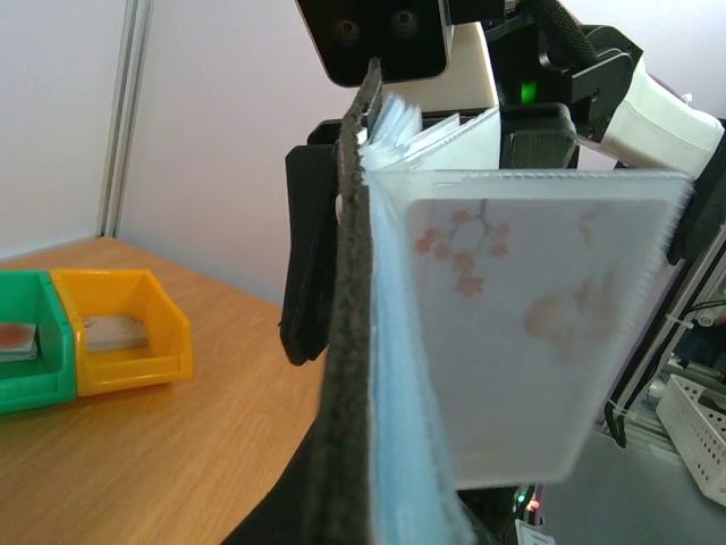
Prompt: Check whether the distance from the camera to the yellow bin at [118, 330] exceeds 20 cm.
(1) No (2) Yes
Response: (2)

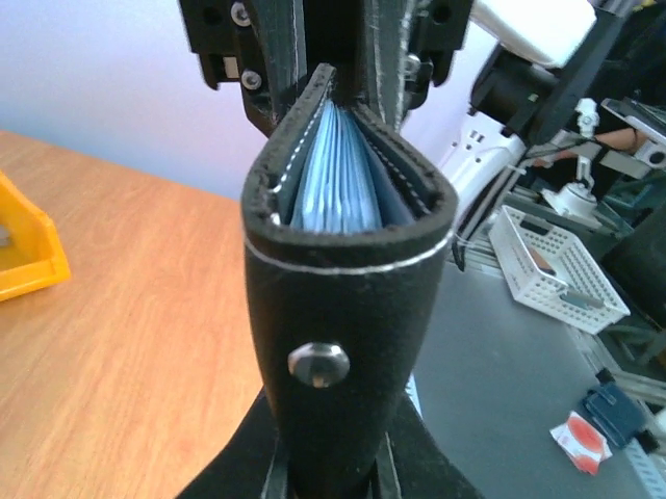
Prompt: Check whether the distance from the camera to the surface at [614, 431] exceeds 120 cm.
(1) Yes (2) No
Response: (2)

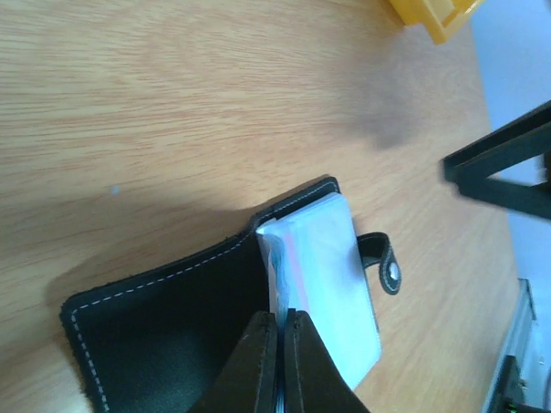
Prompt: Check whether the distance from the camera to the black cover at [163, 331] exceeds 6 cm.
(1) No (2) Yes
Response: (2)

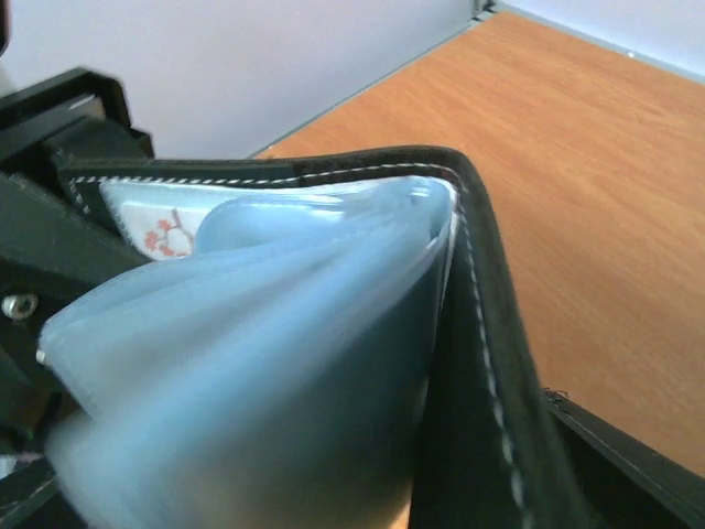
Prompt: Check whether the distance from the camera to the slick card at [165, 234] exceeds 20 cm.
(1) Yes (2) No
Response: (2)

